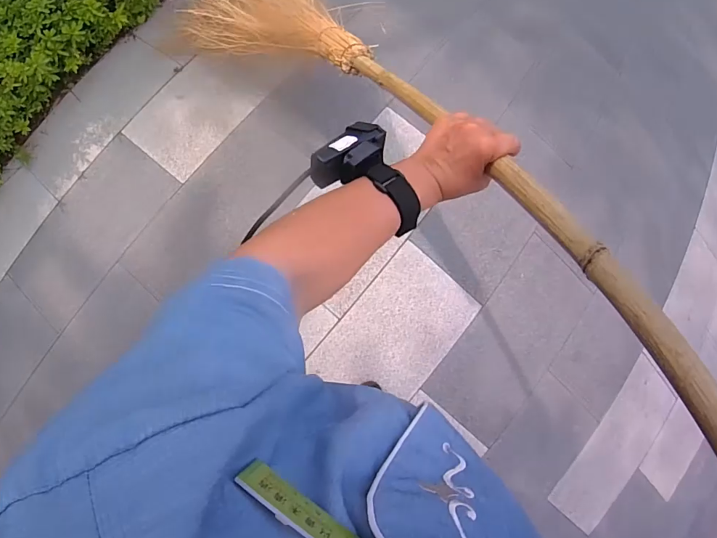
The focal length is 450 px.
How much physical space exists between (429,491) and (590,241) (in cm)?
20.5

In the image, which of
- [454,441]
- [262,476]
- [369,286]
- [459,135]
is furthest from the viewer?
[369,286]

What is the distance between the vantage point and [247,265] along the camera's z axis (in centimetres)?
27.7

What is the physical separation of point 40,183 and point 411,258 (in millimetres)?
1239

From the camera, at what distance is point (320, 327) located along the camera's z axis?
126.5cm

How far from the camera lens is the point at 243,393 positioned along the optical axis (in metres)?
0.16

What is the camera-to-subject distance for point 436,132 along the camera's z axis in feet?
1.34

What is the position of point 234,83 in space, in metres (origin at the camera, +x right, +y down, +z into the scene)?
(-0.386, -0.612, 1.335)

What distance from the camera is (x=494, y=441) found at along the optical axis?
1.29 meters

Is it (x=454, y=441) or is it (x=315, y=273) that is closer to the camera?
(x=454, y=441)

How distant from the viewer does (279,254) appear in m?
0.30

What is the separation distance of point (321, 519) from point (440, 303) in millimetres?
1203

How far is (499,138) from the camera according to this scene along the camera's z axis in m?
0.38

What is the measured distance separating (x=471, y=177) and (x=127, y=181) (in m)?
1.20

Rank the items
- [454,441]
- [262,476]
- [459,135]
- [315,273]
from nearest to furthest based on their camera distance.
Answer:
[262,476] → [454,441] → [315,273] → [459,135]

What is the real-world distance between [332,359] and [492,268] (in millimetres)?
570

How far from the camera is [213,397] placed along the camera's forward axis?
148 mm

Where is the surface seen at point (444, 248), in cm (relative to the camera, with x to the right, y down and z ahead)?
(26.1, -6.3, 133.9)

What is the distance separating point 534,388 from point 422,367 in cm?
41.0

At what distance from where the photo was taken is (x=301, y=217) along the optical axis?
322 millimetres

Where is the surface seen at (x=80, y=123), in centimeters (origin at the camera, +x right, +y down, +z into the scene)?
(-92.1, -51.1, 125.2)

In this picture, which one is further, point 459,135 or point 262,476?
point 459,135
